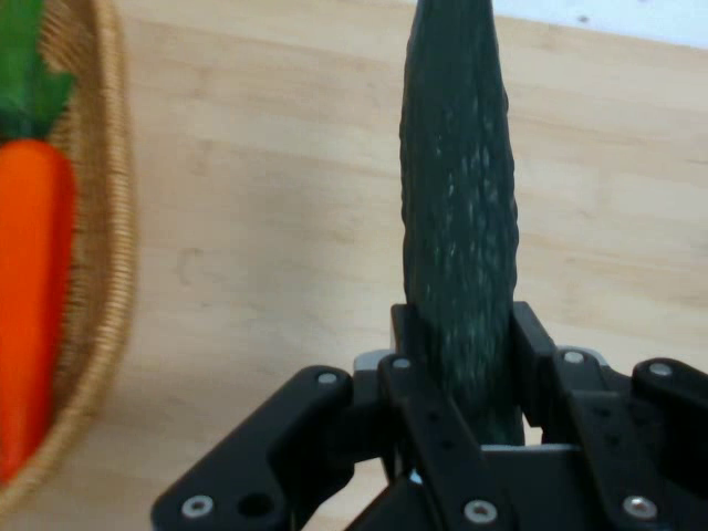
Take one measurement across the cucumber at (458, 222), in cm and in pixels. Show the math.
True span ≈ 3.0 cm
Edge pixels: (405, 224), (516, 221)
Span in the image = √((516 − 405)² + (224 − 221)²) = 111 px
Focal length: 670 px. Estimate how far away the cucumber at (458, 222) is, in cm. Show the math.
Distance = focal length × true span / span in the image = 670 × 3.0 / 111 = 18.1 cm
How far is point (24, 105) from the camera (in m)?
0.36
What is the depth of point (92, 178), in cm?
37.5
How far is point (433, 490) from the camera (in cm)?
9.9
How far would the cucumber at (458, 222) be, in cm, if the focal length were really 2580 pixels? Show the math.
Distance = focal length × true span / span in the image = 2580 × 3.0 / 111 = 69.7 cm
